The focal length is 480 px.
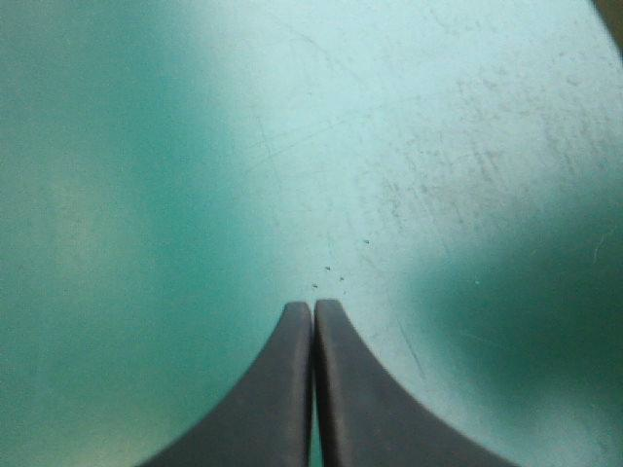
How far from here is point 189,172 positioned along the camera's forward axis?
330mm

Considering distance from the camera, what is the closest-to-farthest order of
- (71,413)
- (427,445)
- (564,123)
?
(427,445), (71,413), (564,123)

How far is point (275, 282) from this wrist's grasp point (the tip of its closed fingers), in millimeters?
178

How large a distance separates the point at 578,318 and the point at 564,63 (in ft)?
0.614

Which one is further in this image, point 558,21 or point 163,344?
point 558,21

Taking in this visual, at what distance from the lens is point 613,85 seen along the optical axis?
1.127 feet

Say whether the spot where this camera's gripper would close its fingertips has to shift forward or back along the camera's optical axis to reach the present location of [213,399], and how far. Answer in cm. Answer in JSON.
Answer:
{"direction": "forward", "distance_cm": 15.1}

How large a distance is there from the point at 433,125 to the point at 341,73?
0.080 meters

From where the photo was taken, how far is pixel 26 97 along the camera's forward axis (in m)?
0.364

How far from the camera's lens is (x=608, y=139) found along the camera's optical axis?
32.6 centimetres

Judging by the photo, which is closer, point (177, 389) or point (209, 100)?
point (177, 389)

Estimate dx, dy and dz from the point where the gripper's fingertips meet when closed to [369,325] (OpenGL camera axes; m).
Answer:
(0.035, -0.037, -0.163)

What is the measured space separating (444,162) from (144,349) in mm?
223

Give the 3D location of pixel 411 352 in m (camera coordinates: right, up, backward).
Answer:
(0.059, -0.082, -0.276)

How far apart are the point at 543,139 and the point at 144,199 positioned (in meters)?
0.272

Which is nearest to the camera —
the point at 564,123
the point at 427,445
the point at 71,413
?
the point at 427,445

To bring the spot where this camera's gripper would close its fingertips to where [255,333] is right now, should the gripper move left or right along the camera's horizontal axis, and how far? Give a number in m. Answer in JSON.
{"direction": "left", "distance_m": 0.032}

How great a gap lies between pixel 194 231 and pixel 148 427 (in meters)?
0.116

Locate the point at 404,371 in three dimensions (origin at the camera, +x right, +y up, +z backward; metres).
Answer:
(0.055, -0.091, -0.273)

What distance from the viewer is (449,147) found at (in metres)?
0.329

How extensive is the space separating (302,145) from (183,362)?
160 mm

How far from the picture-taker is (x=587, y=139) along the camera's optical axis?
0.327 metres

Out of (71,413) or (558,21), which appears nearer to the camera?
(71,413)

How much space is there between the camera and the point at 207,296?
294mm

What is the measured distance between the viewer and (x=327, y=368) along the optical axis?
3.39 inches

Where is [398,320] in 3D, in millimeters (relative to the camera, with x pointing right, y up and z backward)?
(54, -66, -284)

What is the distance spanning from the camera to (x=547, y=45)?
36.2 cm
